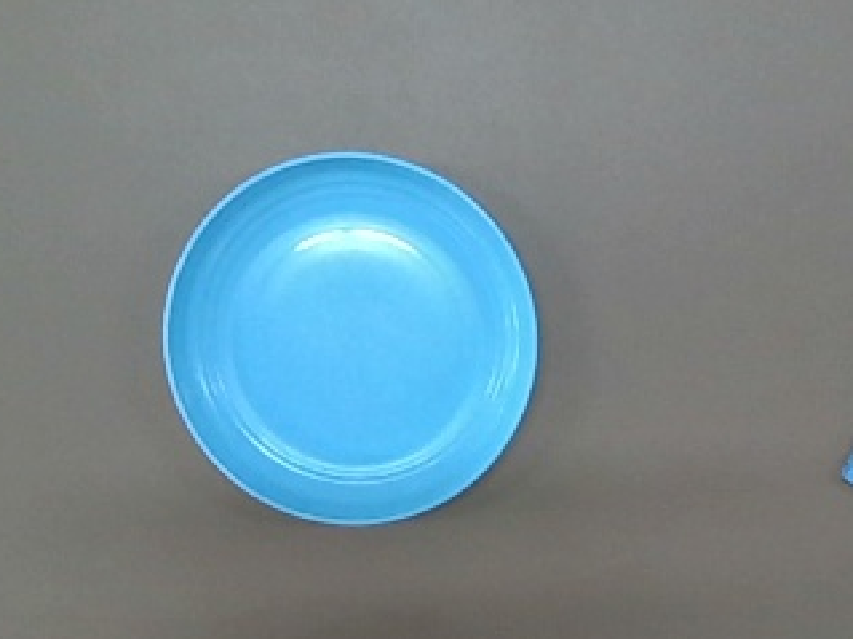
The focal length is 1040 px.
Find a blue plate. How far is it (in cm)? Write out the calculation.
Pixel: (351, 322)
Edge pixels: (164, 338), (536, 338)
Apparent span = 536 - 164 = 372 px
Actual span ≈ 19.7 cm
Depth = focal length * actual span / apparent span = 1040 * 19.7 / 372 = 55.1 cm
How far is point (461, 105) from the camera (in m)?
0.553
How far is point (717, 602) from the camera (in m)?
0.607
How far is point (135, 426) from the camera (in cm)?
57.9
